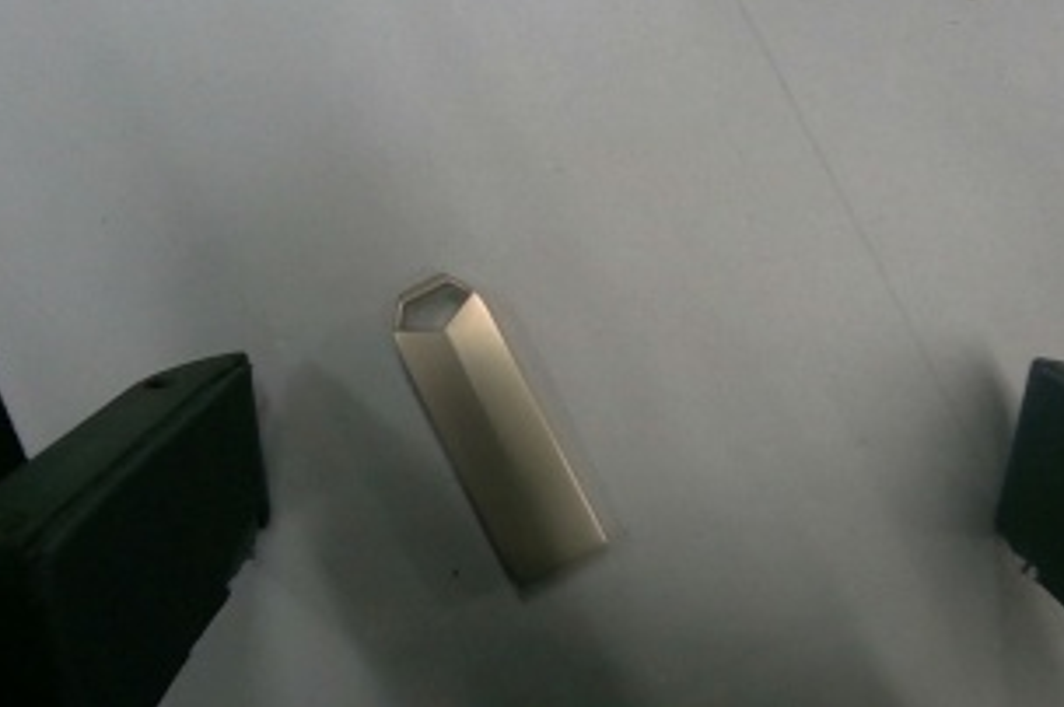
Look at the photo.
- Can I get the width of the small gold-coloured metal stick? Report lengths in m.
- 0.013 metres
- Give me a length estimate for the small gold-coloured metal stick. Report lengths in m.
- 0.040 metres
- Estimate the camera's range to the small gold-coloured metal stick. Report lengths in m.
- 0.095 metres
